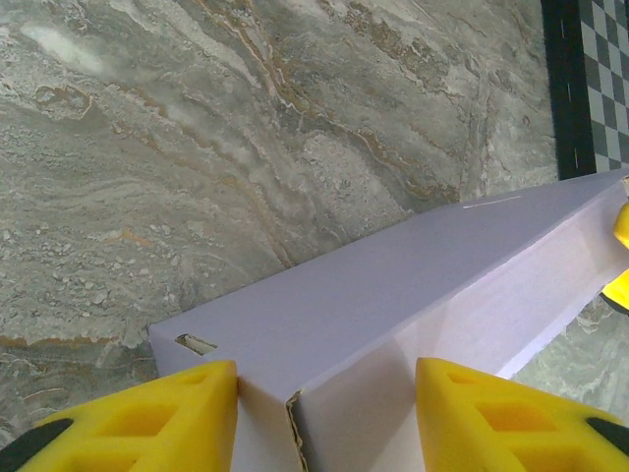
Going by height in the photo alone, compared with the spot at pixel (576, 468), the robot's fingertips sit higher.
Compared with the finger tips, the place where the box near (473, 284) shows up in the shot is higher.
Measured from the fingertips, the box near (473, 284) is 52 mm away.
